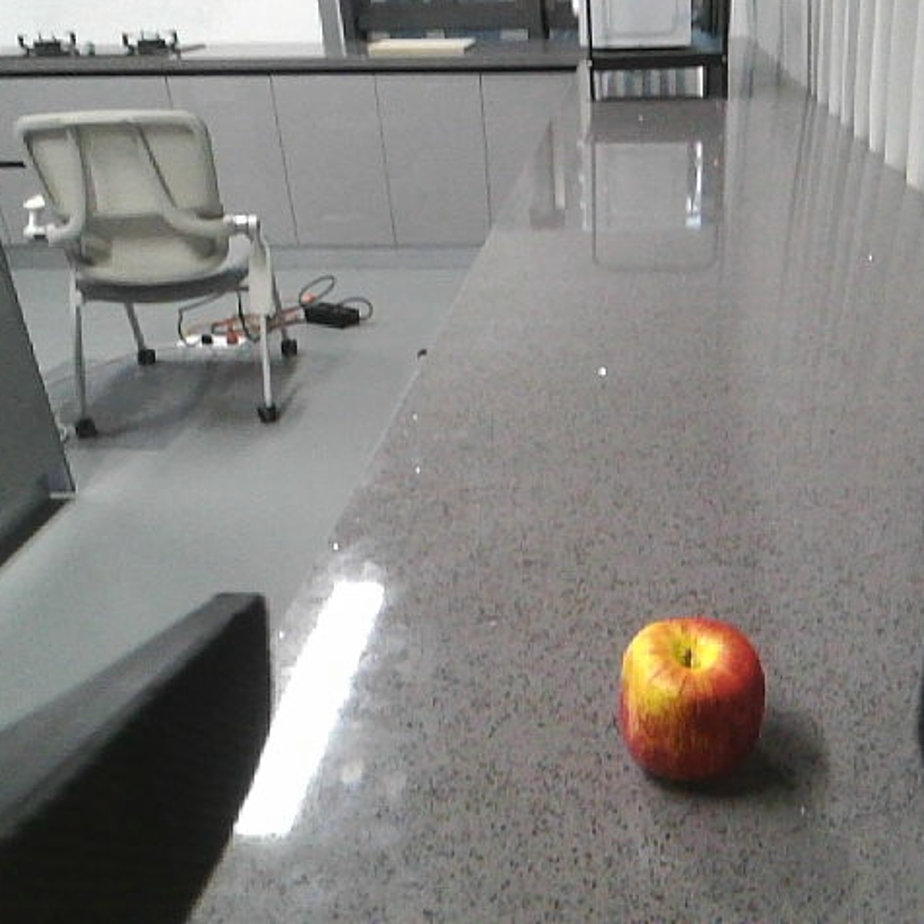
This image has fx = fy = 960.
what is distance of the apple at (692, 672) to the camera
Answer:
~443 mm
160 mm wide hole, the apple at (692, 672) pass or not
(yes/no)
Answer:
yes
